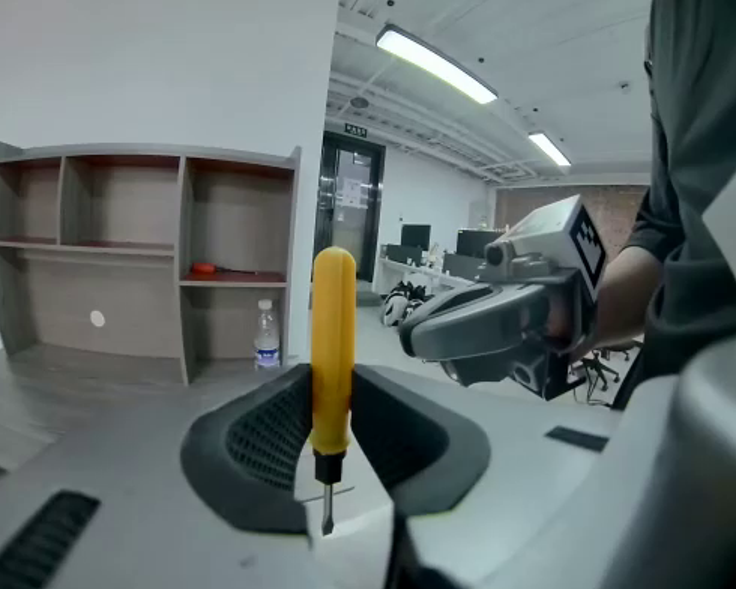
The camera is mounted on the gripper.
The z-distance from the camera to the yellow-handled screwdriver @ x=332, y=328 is 10.0cm.
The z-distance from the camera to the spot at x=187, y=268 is 40.4cm.
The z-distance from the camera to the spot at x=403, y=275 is 385.9cm.
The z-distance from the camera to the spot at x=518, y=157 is 311.0cm.
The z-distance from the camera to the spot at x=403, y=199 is 353.7cm.
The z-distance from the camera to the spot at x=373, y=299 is 359.5cm.
